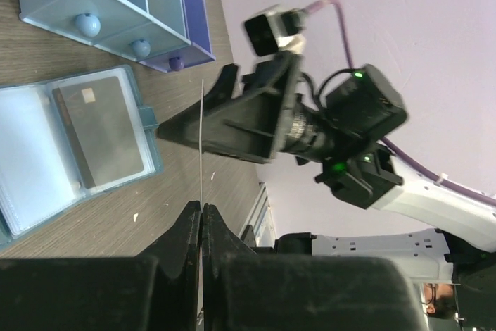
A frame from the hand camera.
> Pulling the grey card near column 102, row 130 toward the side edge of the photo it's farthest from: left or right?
right
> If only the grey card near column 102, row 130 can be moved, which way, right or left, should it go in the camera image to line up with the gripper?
right
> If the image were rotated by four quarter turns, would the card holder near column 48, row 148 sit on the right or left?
left
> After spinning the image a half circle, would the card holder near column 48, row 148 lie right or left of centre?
right
